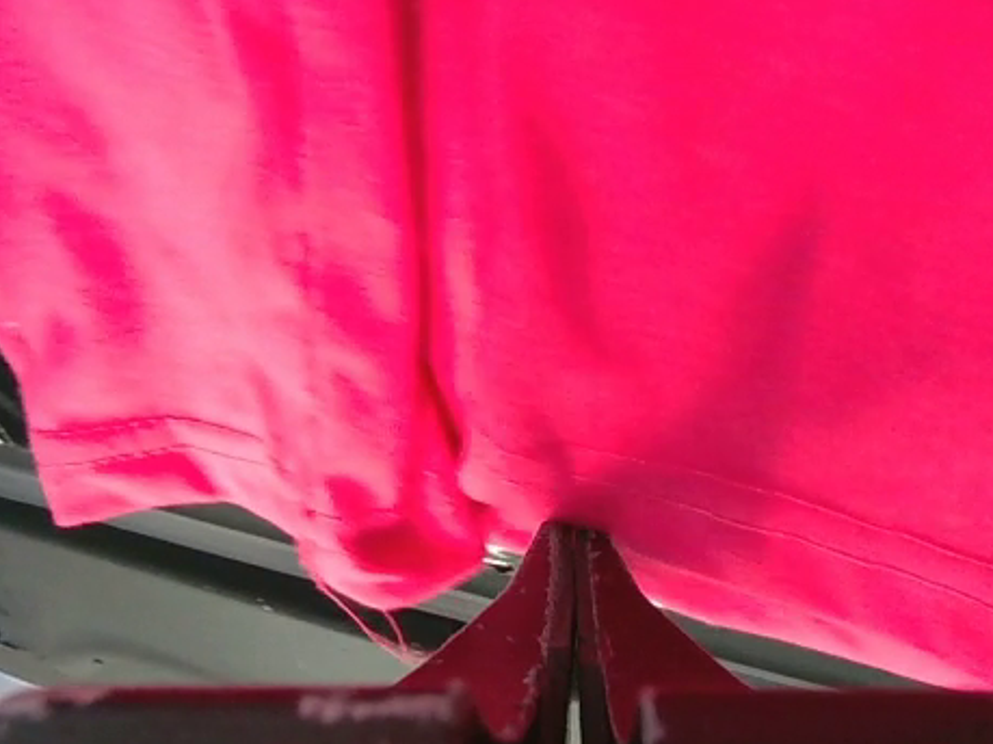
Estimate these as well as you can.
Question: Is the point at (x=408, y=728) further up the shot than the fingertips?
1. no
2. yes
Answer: 1

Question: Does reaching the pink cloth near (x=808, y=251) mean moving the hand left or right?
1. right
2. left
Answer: 1

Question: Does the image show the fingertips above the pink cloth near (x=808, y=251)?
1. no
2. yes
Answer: 1

